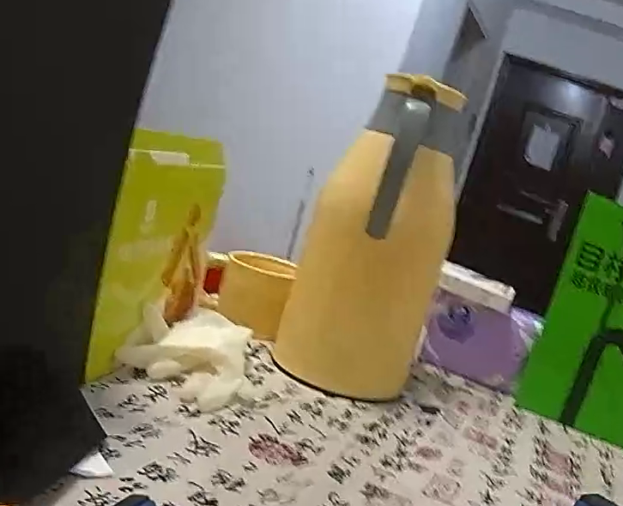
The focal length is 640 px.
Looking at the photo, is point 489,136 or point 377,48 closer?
point 377,48

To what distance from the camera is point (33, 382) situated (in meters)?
0.388

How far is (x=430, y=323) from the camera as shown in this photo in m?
0.811

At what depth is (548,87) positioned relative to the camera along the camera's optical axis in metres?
4.909

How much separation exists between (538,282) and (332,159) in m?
2.616

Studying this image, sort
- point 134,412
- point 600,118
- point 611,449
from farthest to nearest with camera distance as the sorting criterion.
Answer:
point 600,118 → point 611,449 → point 134,412

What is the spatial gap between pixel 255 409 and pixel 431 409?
20.5cm

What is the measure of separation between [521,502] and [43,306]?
1.332ft

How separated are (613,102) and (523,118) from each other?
30.15 inches

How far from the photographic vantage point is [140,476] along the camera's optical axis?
0.388 m

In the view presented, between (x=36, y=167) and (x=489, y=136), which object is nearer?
(x=36, y=167)

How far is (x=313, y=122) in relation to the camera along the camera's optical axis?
3169 millimetres

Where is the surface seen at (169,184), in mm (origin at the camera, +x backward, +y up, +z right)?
(-553, 61, -124)

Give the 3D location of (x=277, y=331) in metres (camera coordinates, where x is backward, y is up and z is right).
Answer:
(-0.723, -0.088, -0.039)

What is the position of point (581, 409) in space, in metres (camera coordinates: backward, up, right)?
(-0.718, -0.186, 0.329)

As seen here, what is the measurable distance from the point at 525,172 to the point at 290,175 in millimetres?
2574

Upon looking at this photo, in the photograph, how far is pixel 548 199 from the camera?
16.218 feet

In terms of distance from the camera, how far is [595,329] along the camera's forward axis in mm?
714

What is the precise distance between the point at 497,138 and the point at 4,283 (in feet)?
16.775

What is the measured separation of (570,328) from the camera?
72.5 cm

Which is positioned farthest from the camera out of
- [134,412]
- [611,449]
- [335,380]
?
[611,449]

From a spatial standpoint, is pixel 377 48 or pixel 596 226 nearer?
pixel 596 226

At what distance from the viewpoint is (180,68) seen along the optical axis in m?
3.437
